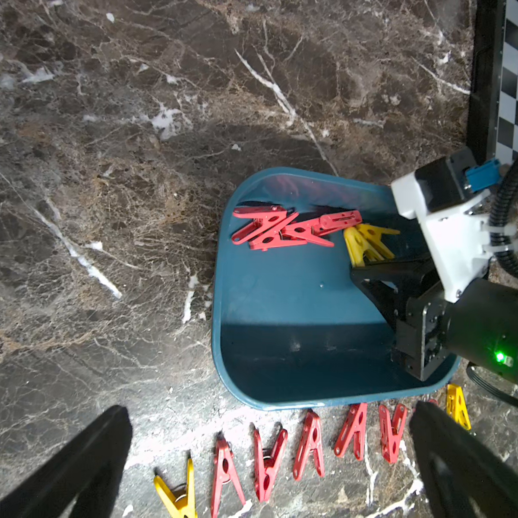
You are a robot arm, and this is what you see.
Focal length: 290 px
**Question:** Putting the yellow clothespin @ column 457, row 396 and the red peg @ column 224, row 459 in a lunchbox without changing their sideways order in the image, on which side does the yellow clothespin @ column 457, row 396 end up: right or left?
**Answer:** right

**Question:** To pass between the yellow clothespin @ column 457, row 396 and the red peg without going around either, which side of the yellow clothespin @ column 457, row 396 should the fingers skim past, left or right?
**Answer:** left

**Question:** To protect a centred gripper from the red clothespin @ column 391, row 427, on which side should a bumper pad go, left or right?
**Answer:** right

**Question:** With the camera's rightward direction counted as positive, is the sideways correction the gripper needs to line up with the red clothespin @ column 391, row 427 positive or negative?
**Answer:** positive

